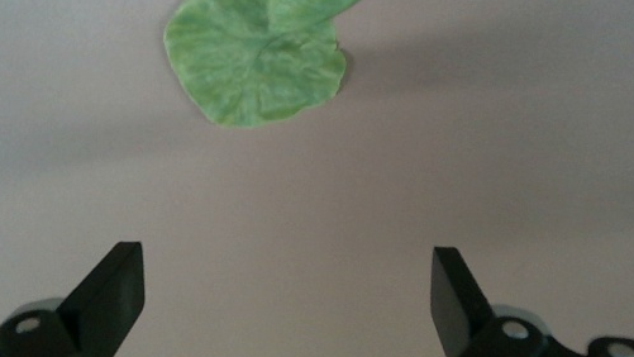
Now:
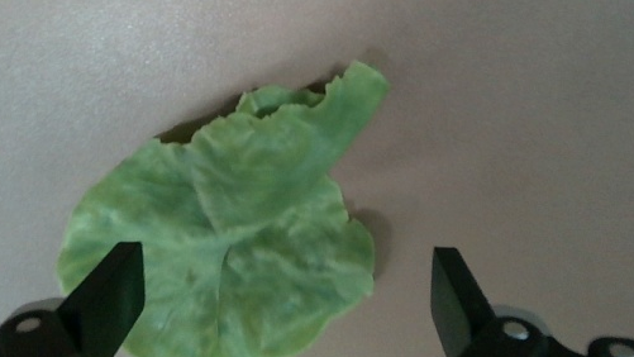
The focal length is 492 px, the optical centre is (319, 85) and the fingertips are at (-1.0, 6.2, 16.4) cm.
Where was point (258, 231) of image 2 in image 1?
[283, 41]
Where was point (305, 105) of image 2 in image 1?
out of view
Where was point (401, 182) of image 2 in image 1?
[369, 39]
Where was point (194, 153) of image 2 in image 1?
out of view
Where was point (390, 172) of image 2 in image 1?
[365, 31]
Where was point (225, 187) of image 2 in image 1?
[284, 4]
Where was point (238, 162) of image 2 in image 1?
out of view
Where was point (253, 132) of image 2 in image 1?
out of view
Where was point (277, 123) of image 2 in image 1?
out of view
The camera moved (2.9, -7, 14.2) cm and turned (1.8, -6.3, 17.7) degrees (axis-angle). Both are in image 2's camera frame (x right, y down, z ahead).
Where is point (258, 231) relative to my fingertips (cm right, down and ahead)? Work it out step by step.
In image 1: (283, 41)
Lens distortion: small
Corrected for the turn = (283, 41) rotated by (-1.8, 6.3, -17.7) degrees = (327, 61)
Shift in y = 61 - 231 = -170 px
Pixels from centre = 61 - 85 = -24 px
Depth = (focal length × move down - pixels from centre × move ahead) / shift = (492 × (-7) - (-24) × 14.2) / (-170) = (-3444 - (-340.8)) / (-170) = -3103.2 / (-170) = 18.3 cm
Right of the camera = (x - centre x) × depth / focal length = (258 - 319) × 18.3 / 492 = -2.3 cm
Down from the camera = (y - centre y) × depth / focal length = (231 - 85) × 18.3 / 492 = 5.4 cm
From the fingertips = (right, down, depth) - fingertips = (-2.3, 5.4, 18.3) - (-1.0, 6.2, 16.4) = (-1.3, -0.8, 1.9) cm
Between the fingers? no
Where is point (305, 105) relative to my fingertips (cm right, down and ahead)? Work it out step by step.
In image 1: out of view, so can't triangulate
Depth ≈ 16.1 cm
Right of the camera = (x - centre x) × depth / focal length = (305 - 319) × 16.1 / 492 = -0.5 cm
Down from the camera = (y - centre y) × depth / focal length = (105 - 85) × 16.1 / 492 = 0.7 cm
From the fingertips = (right, down, depth) - fingertips = (-0.5, 0.7, 16.1) - (-1.0, 6.2, 16.4) = (0.5, -5.5, -0.3) cm
Between the fingers? no
